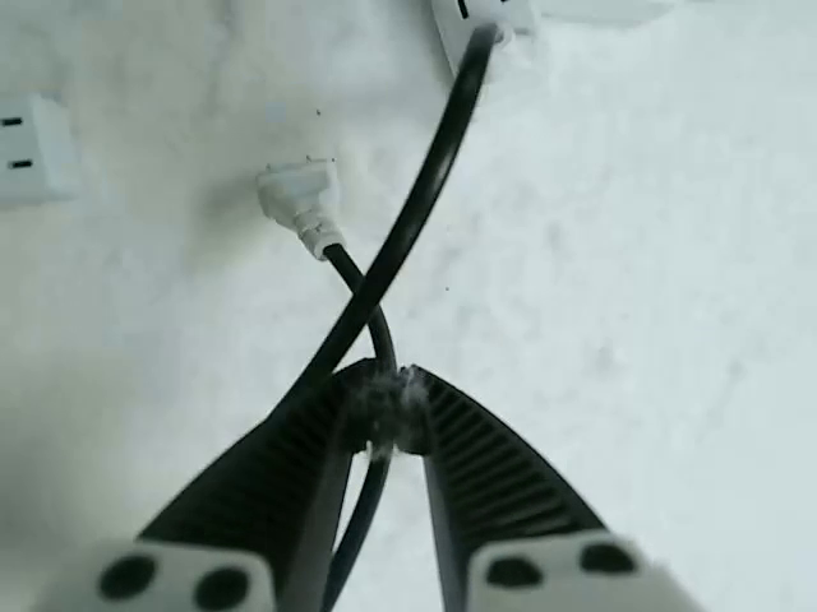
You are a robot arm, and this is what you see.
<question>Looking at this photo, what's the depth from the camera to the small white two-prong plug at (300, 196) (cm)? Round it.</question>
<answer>19 cm.</answer>
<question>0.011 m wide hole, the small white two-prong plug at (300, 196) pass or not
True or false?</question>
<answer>False.</answer>
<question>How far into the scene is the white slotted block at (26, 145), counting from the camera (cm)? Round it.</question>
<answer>16 cm.</answer>
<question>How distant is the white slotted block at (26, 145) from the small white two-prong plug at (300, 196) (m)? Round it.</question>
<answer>0.08 m.</answer>
